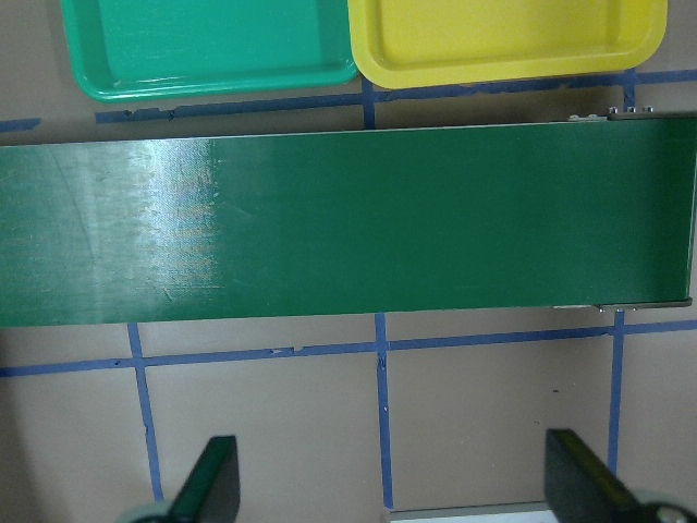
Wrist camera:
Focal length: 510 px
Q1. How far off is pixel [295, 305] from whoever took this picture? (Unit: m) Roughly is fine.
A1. 0.42

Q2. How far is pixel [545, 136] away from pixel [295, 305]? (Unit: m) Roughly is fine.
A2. 0.24

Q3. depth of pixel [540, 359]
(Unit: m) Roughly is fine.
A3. 0.51

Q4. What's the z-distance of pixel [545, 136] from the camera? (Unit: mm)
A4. 397

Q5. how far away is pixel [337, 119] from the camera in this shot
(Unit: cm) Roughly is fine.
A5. 46

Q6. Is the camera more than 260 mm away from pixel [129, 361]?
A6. Yep

